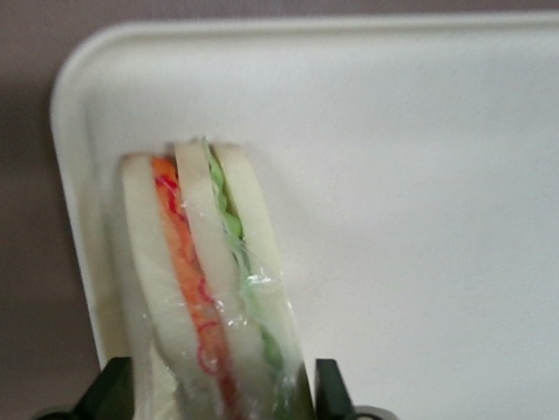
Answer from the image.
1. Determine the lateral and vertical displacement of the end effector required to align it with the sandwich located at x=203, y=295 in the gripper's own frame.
Left 0.005 m; up 0.038 m.
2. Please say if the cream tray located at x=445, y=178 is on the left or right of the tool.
Right.
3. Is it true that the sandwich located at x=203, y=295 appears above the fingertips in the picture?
Yes.
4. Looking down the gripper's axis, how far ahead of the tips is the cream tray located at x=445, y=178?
~0.063 m.
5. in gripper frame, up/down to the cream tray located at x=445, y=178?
Up 0.067 m.
